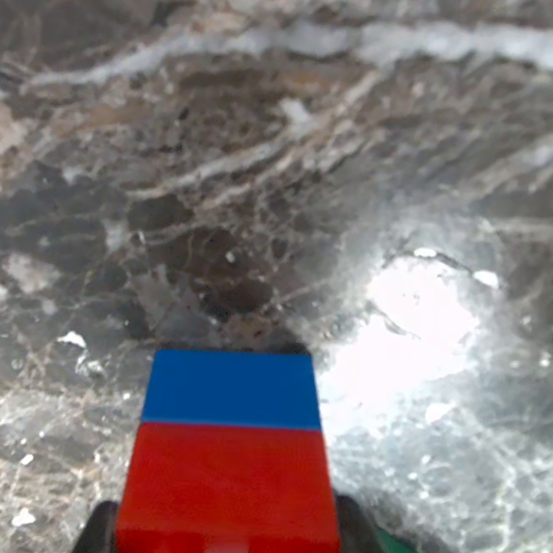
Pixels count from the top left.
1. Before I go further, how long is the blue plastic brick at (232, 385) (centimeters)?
approximately 3 cm
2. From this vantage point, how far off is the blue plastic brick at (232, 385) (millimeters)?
approximately 104 mm
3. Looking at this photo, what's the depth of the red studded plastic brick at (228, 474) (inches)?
approximately 3 in
